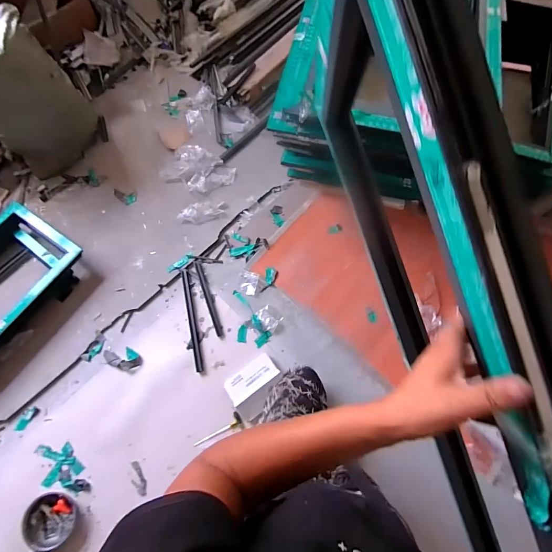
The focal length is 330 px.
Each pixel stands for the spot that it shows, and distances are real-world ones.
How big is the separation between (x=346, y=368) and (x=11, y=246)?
1.761 m

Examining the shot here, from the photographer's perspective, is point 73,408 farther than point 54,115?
No

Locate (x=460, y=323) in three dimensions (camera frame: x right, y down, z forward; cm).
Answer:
(17.4, 4.5, 30.5)

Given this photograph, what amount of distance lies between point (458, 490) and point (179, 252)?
4.621 feet

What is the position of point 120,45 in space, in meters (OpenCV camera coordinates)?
(-1.010, -1.499, 2.113)

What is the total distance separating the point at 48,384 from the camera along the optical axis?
59.46 inches

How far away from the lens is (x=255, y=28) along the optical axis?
2.222 meters

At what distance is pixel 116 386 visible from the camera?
4.876ft

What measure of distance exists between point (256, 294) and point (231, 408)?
503mm

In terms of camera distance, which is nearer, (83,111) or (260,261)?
(260,261)

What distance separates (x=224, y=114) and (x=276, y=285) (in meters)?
1.141

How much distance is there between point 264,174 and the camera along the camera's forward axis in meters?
1.790

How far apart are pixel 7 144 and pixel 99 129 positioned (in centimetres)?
46.8

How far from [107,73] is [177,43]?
0.507 m

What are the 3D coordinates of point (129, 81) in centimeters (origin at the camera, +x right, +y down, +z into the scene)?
(-94.8, -126.4, 212.1)

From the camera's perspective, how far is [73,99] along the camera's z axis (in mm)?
1722

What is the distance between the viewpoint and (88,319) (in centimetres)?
157.4

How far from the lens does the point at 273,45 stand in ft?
6.833

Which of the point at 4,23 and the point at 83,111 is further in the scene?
the point at 83,111

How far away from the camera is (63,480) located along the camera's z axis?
1358 millimetres

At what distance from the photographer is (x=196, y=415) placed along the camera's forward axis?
1439mm
